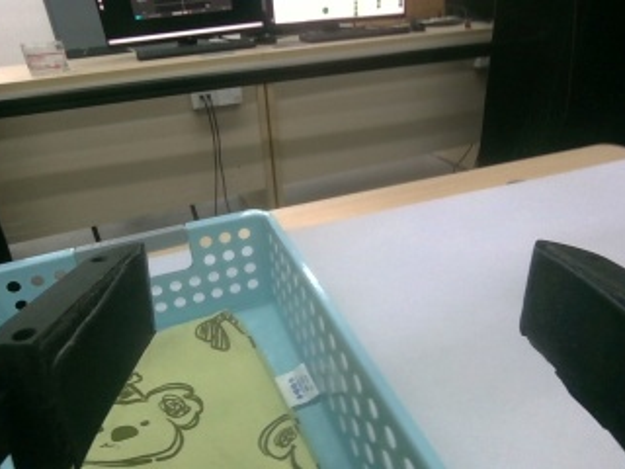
Q1. If I'm looking through this camera, how far away is the point at (239, 327)?
A1. roughly 29.9 centimeters

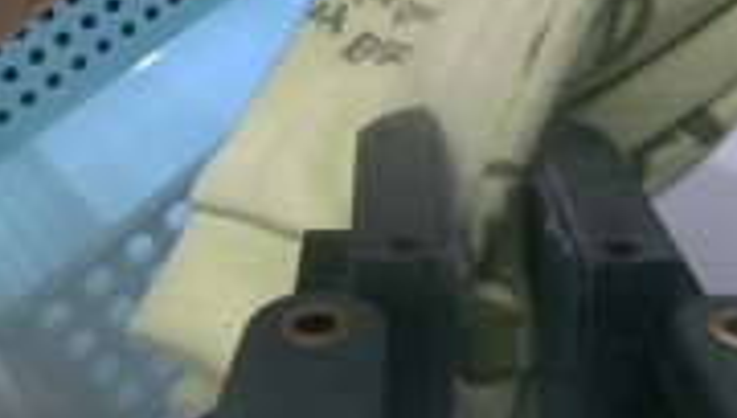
Q2. If I'm looking through this camera, how far away is the point at (251, 84)?
A2. roughly 42.1 centimeters

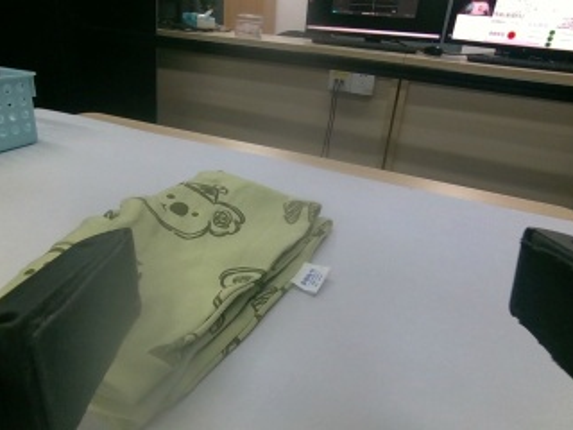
Q3. If I'm looking through this camera, how far away is the point at (328, 366)?
A3. roughly 20.7 centimeters

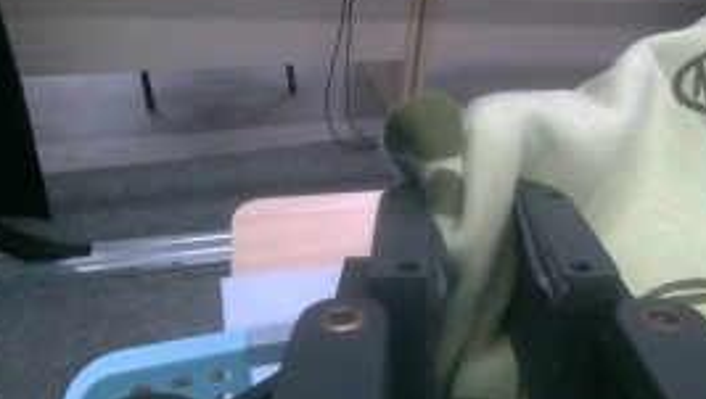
Q4. If I'm looking through this camera, how far away is the point at (101, 223)?
A4. roughly 129.5 centimeters

